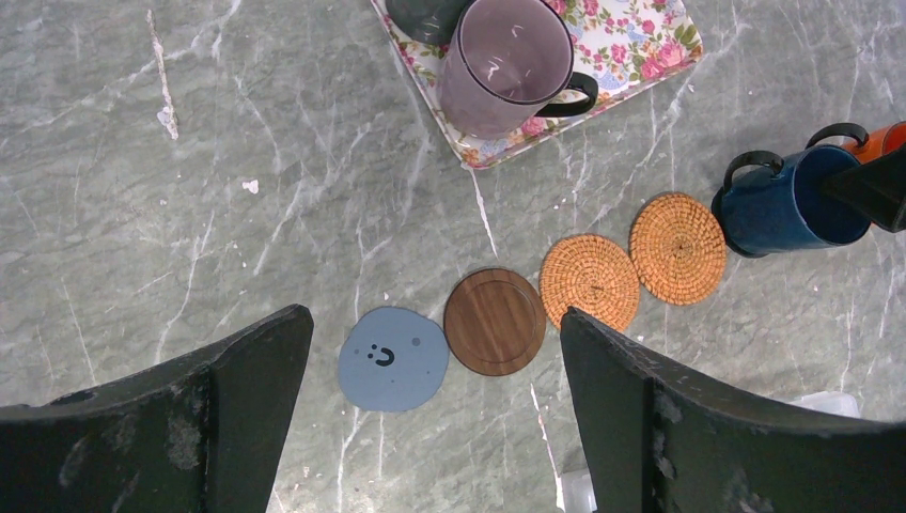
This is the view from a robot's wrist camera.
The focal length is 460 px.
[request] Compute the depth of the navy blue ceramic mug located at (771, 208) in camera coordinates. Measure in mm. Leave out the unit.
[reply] 403
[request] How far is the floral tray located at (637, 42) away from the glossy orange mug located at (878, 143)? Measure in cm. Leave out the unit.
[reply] 23.4
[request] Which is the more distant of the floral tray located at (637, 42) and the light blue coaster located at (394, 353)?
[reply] floral tray
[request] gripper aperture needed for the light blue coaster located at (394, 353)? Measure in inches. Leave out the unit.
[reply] 3.3
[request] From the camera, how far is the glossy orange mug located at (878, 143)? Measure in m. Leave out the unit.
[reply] 0.411
